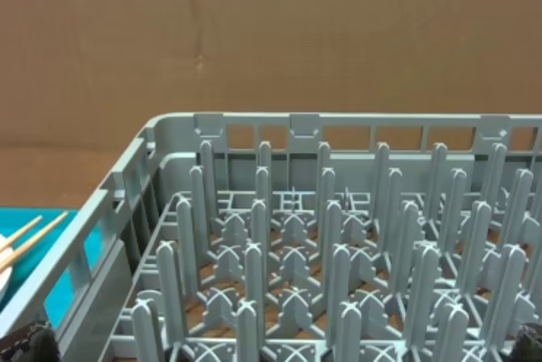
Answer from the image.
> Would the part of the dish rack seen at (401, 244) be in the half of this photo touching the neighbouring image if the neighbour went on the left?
no
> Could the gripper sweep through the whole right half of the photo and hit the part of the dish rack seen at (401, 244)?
yes
